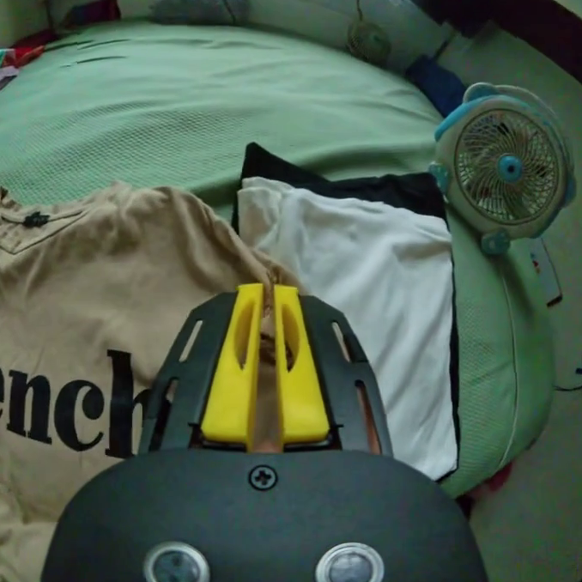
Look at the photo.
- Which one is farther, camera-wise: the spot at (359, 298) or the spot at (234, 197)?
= spot at (234, 197)
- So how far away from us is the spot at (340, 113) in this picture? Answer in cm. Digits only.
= 43.8
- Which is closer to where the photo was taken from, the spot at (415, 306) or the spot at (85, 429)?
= spot at (85, 429)
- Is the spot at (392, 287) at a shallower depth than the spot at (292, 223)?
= No.
